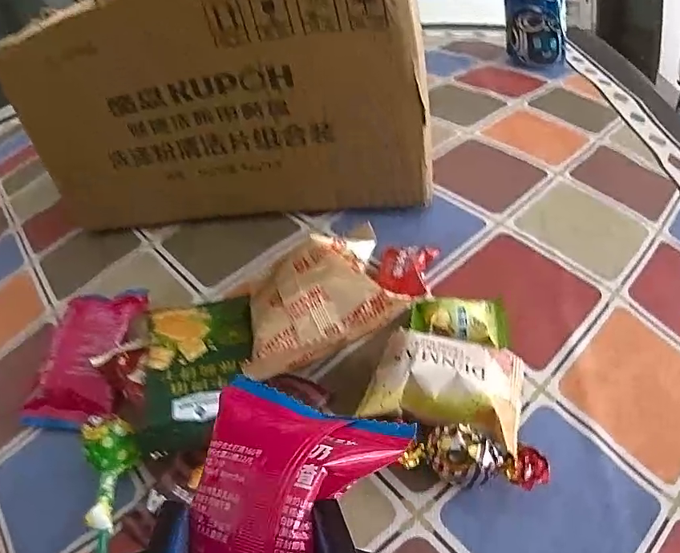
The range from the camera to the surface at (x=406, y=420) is 16.7 cm.
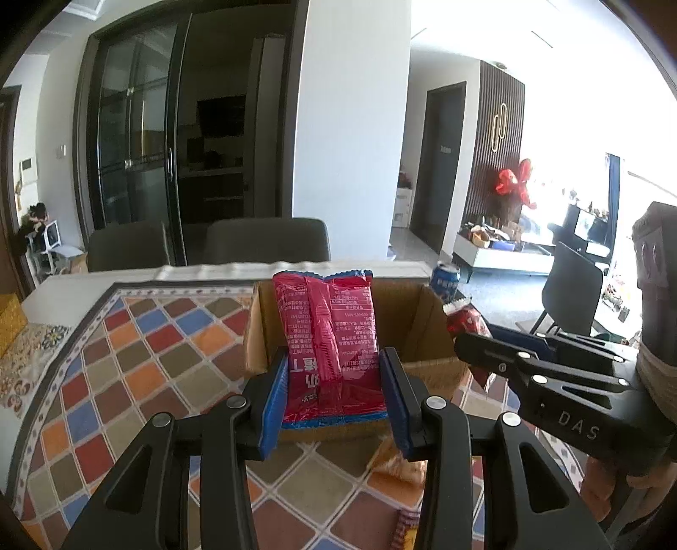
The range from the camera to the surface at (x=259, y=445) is 6.3 cm.
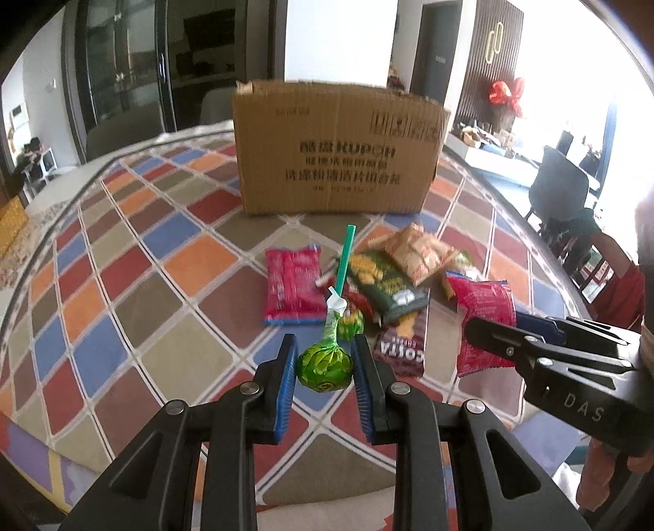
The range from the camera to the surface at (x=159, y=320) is 19.2 cm.
